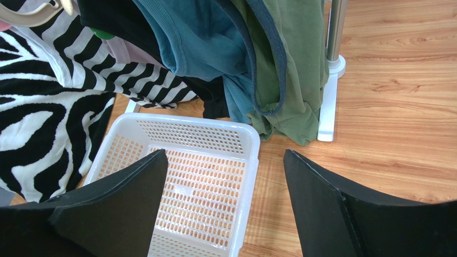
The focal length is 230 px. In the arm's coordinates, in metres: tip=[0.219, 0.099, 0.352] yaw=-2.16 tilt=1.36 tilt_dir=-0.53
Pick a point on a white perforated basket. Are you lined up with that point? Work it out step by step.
White perforated basket: at (187, 122)
Where the gripper would land if it went straight down: (277, 213)
Error right in the picture ≈ -0.152 m
Error up in the picture ≈ 0.169 m
Picture right, in the arm's axes = (cos(yaw), sin(yaw)) = (cos(-2.16), sin(-2.16)) = (-0.556, -0.831)
Picture up, in the arm's axes = (-sin(yaw), cos(yaw)) = (0.831, -0.556)
Move = error right × picture right + error up × picture up = -0.152 × (-0.556, -0.831) + 0.169 × (0.831, -0.556) = (0.225, 0.032) m
Goal = tip + move = (0.219, 0.099) + (0.225, 0.032) = (0.444, 0.131) m
Distance to move = √(0.225² + 0.032²) = 0.227 m
Lined up (within 0.02 m)? 0.227 ≥ 0.02, so no
